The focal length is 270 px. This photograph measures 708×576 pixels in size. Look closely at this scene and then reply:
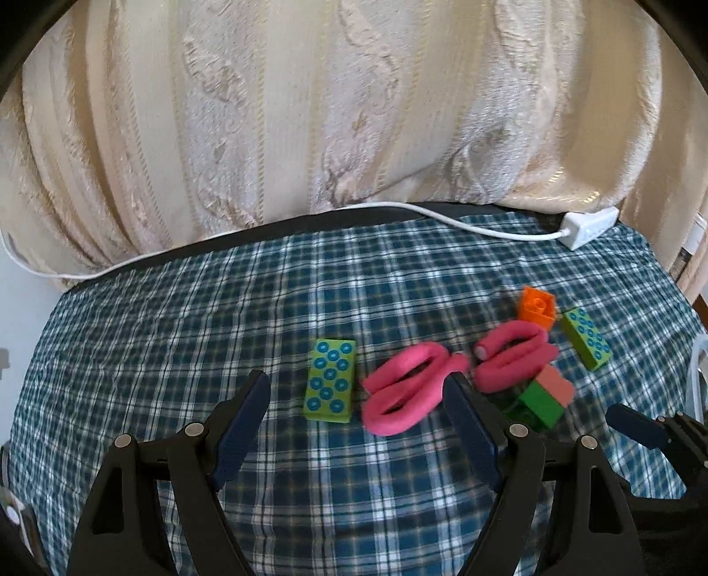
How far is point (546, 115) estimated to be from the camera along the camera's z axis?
8.33 inches

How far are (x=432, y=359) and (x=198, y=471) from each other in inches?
6.48

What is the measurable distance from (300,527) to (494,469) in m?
0.13

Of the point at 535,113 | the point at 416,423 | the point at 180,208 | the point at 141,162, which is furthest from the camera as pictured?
the point at 180,208

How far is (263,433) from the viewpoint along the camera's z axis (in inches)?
6.66

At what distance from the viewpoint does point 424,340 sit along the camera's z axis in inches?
8.37

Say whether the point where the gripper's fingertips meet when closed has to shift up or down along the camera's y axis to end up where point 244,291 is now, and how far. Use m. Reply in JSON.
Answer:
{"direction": "up", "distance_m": 0.044}

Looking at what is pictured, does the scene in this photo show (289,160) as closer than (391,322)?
No

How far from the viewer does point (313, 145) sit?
0.27 metres

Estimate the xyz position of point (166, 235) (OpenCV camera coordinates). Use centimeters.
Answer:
(-28.7, -9.9, 33.4)

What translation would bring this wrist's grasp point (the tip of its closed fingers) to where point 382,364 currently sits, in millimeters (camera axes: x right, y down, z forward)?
(21, 13, 72)

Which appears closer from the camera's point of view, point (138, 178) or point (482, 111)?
point (482, 111)

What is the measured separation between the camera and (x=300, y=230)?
1.104 ft

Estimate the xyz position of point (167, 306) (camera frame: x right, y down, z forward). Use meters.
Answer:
(-0.222, 0.007, 0.268)

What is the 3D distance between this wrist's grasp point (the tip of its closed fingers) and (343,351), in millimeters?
66

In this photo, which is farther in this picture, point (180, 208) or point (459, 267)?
point (180, 208)

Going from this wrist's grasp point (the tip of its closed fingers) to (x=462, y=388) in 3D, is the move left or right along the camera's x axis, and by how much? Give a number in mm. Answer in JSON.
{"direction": "right", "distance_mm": 43}

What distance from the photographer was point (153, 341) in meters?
0.23

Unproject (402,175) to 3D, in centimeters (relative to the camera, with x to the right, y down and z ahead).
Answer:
(5.8, -15.2, 30.4)

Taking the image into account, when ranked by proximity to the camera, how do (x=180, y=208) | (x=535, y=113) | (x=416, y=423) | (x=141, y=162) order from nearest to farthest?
(x=416, y=423), (x=535, y=113), (x=141, y=162), (x=180, y=208)

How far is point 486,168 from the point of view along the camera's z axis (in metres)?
0.26

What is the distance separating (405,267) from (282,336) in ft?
0.46

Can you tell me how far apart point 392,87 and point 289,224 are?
0.718ft

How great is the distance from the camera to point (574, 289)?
23.2 cm

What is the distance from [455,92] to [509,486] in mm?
291

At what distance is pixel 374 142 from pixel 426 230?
0.406 feet

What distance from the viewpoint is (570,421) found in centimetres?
14.4
